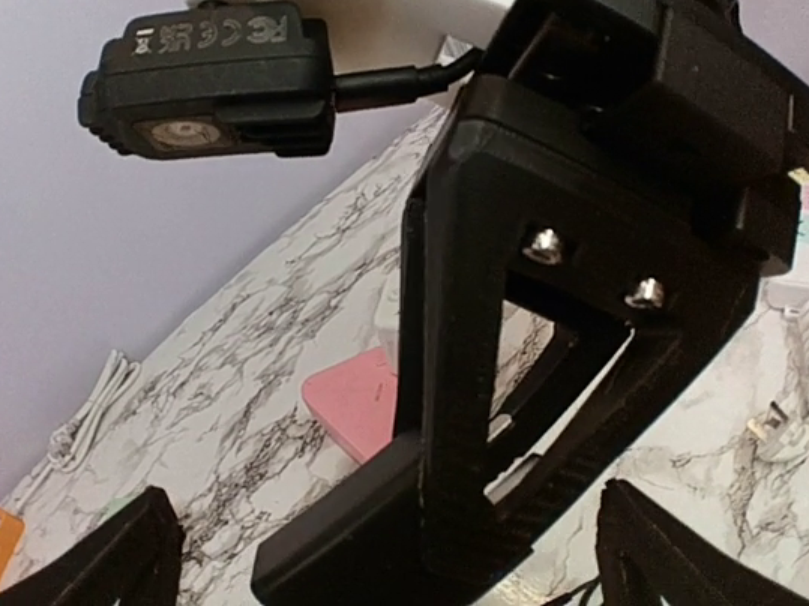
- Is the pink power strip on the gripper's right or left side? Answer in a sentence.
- The pink power strip is positioned to the gripper's left.
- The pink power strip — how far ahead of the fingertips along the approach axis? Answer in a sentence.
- Depth-wise, along the approach, the pink power strip lies in front of the fingers by 222 mm.
